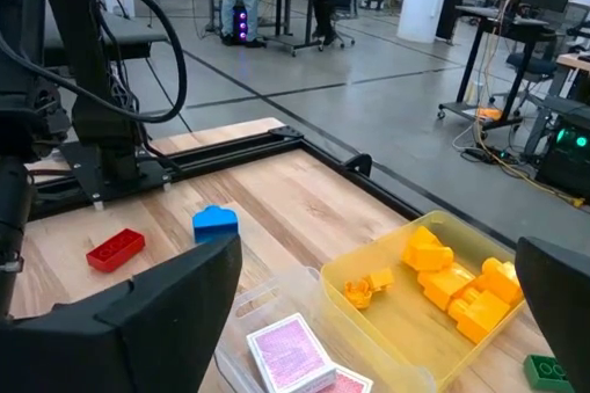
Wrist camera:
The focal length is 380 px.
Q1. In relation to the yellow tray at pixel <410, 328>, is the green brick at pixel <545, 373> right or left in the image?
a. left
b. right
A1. b

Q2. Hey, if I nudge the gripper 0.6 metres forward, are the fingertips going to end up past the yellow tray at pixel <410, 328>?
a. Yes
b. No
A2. a

